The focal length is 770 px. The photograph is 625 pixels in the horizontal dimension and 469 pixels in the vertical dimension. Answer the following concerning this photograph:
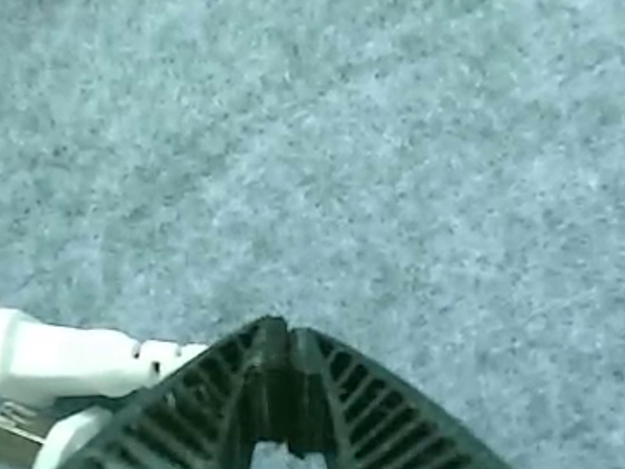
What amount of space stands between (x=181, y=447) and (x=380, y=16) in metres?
0.163

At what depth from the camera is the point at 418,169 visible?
21.3 cm

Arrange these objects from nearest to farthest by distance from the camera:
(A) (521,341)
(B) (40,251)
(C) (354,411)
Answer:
(C) (354,411) < (A) (521,341) < (B) (40,251)

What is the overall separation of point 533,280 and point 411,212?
37 millimetres

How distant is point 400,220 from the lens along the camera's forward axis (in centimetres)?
20.9

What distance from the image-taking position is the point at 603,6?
215mm

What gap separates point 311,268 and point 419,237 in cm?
3.0

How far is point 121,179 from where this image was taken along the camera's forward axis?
230 mm

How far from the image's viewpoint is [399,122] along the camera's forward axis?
8.60 inches

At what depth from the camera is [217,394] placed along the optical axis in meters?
0.112

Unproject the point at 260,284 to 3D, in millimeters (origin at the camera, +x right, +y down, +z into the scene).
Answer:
(-14, 14, 213)

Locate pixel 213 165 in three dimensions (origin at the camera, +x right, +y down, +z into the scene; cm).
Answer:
(-2.9, -2.0, 22.6)

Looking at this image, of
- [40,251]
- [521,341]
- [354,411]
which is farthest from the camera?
[40,251]

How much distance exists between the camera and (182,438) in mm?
103

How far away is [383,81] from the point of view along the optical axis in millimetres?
223

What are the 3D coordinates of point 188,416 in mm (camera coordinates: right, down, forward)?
(-17, 25, 107)

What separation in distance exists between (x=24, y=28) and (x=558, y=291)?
18.4 cm

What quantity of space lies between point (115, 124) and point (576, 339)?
0.145 meters

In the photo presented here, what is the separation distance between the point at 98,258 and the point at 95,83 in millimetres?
57

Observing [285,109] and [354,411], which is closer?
[354,411]

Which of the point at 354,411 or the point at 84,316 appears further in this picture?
the point at 84,316

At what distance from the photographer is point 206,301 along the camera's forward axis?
0.702 feet
